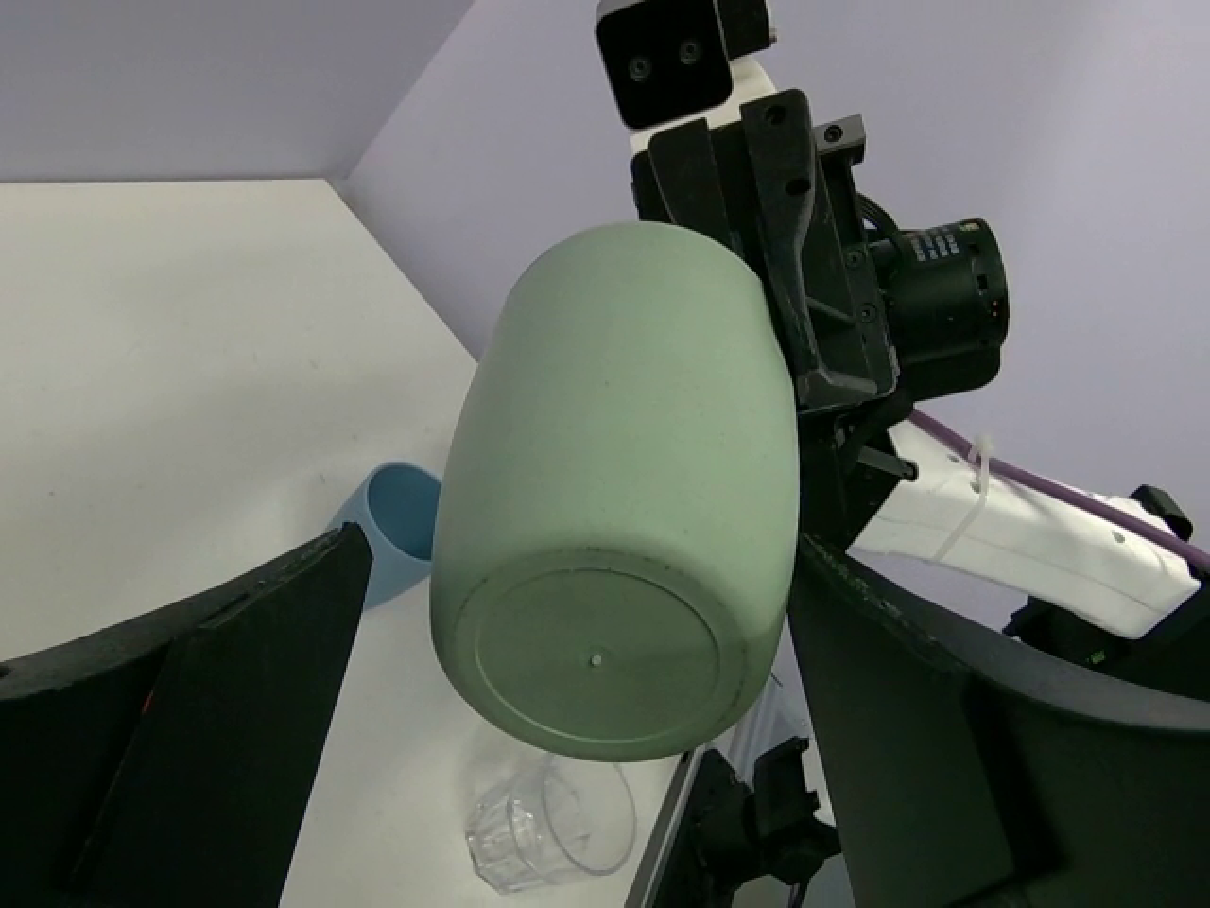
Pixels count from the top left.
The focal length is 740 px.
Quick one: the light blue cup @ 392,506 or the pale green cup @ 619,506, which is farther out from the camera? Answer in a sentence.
Ranking the pale green cup @ 619,506 and the light blue cup @ 392,506 by depth, the farther comes out as the light blue cup.
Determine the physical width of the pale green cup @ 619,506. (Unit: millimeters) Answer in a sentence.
In reality, the pale green cup @ 619,506 is 60 mm wide.
